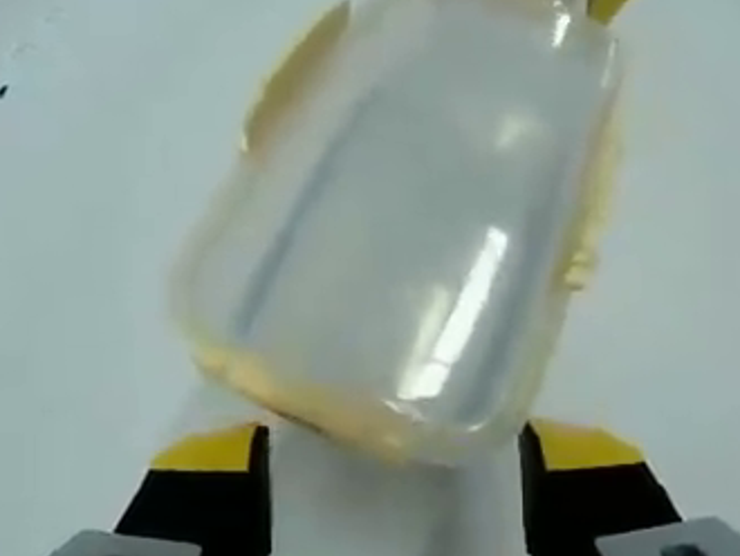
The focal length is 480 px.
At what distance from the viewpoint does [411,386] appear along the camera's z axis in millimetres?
185

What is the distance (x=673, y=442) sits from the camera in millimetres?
170

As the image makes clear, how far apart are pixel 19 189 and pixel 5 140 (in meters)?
0.051

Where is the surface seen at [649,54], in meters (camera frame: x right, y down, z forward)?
(0.176, -0.135, 0.237)

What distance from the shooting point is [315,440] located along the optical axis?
7.13 inches

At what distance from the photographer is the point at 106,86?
246 mm

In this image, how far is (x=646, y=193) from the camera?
207mm

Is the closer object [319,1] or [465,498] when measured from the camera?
[465,498]

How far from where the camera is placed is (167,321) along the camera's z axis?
0.198 meters

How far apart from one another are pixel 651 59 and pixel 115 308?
0.333m

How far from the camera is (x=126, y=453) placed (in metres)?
0.180

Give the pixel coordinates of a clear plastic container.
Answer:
[402,216]

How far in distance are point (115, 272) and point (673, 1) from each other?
406 mm

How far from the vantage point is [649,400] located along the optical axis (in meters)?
0.177

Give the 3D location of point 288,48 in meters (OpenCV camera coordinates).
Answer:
(-0.048, -0.129, 0.245)

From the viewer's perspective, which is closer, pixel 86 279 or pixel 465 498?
pixel 465 498

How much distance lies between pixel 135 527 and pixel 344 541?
115 millimetres
